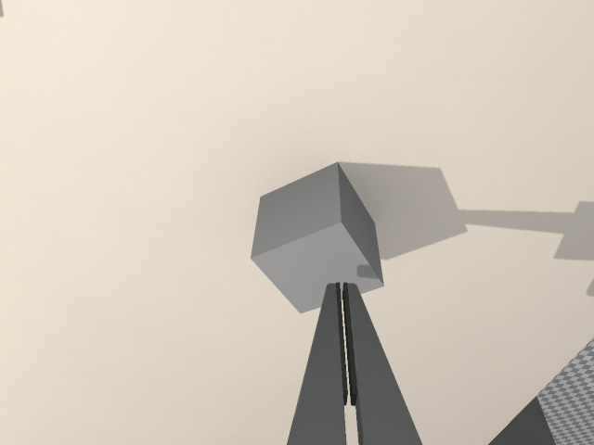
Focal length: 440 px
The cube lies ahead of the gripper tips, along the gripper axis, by 0.8 cm.
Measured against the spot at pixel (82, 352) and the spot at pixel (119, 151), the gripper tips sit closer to the spot at pixel (119, 151).
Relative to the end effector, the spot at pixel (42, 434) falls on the left.
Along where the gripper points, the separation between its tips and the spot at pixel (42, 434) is 4.9 cm.
